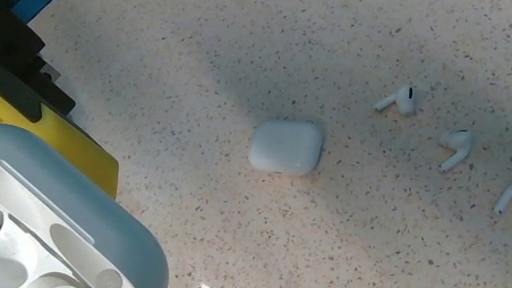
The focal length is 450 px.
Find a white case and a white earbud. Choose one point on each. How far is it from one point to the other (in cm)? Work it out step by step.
White case: at (35, 228), depth ≈ 9.8 cm
White earbud: at (460, 138), depth ≈ 30.8 cm
Gap across the image ≈ 19.1 cm
Depth gap = 30.8 - 9.8 = 21.0 cm
Distance = √(gap across the image² + depth gap²) = √(19.1² + 21.0²) = 28.4 cm
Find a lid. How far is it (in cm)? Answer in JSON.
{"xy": [58, 205], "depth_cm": 8.8}
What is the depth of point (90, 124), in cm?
47.9
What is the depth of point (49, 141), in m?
0.116
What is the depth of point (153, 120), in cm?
44.4
